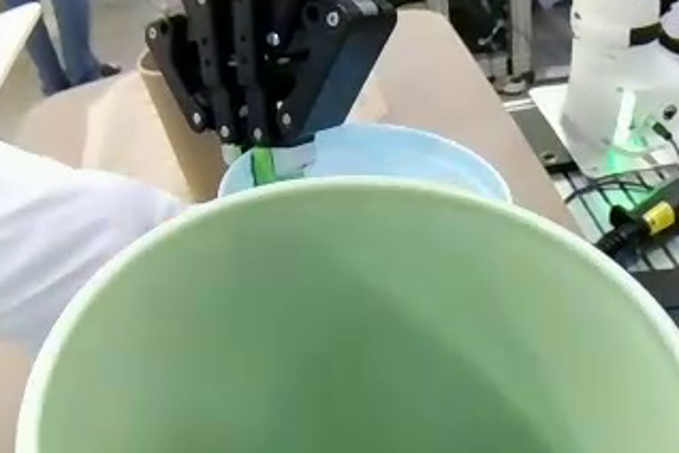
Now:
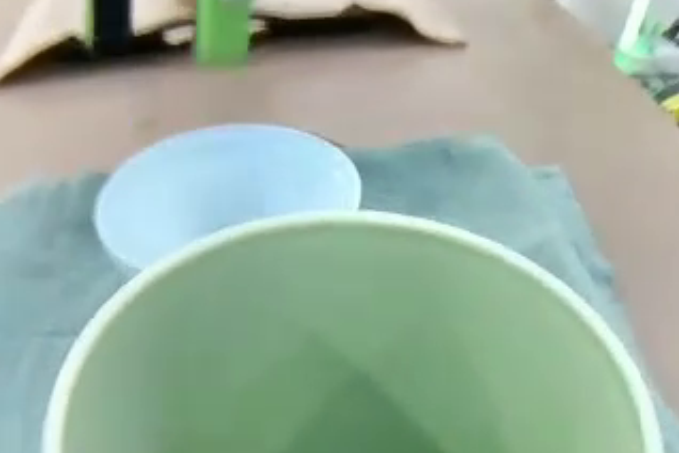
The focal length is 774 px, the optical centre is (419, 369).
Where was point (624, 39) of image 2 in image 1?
[618, 135]
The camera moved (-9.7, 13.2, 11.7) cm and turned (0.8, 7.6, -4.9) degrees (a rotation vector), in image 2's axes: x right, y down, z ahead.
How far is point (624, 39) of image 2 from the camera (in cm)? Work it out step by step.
Match in image 1: (618, 135)
Lens distortion: too large to triangulate
Depth by eye ≈ 87.0 cm
